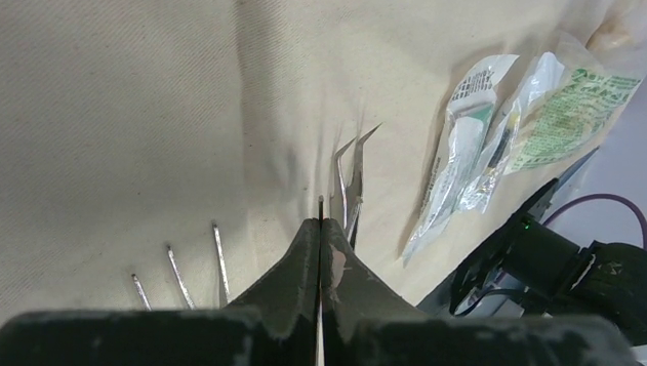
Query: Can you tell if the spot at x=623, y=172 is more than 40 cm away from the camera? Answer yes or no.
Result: yes
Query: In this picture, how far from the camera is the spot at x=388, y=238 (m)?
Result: Around 0.244 m.
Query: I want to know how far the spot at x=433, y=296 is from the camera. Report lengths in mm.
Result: I'd estimate 386 mm.
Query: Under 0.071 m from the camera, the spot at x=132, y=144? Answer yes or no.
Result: no
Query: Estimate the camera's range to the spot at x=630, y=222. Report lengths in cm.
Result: Close to 67.7 cm.
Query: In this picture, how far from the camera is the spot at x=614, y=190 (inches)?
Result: 26.7 in.
